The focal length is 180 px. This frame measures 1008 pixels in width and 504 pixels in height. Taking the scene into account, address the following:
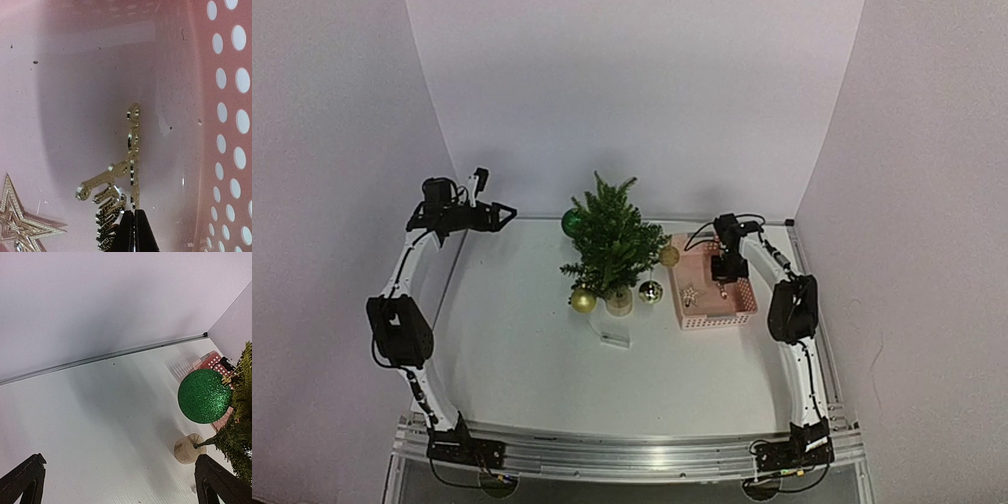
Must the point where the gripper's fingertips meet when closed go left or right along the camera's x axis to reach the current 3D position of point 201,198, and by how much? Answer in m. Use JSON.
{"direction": "right", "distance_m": 0.045}

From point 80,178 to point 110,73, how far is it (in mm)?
64

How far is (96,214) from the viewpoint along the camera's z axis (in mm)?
93

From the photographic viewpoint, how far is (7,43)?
0.09 metres

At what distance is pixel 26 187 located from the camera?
11.0cm

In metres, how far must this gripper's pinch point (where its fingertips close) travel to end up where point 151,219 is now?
0.03

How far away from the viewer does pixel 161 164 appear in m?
0.10

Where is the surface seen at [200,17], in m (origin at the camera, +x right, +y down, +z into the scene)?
(0.035, -0.052, 0.070)

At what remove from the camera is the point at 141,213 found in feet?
0.28

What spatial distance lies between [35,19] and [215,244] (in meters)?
0.17

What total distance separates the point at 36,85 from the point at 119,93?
48 millimetres

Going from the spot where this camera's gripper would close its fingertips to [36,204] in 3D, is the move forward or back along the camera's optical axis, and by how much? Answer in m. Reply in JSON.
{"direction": "forward", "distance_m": 0.021}

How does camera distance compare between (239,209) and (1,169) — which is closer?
(239,209)

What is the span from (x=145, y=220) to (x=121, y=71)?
0.245 feet

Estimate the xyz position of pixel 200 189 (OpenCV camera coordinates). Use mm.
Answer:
(47, 41, 105)

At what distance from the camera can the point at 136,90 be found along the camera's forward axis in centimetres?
9.0

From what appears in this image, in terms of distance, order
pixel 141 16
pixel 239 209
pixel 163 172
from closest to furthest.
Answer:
1. pixel 239 209
2. pixel 141 16
3. pixel 163 172

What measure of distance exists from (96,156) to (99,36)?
0.214 ft

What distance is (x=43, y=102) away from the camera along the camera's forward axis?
0.09 meters

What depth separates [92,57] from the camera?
0.284 ft

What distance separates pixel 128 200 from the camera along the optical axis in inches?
4.22

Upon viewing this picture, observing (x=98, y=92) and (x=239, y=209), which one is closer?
(x=239, y=209)

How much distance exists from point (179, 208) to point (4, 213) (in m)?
0.14

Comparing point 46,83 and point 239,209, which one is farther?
point 46,83

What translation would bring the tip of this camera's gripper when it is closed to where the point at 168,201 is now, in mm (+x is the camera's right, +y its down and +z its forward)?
(23, -3, 15)

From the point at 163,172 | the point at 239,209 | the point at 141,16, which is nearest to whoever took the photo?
the point at 239,209

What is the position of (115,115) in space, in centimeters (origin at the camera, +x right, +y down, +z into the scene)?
(-0.5, -0.5, 9.5)
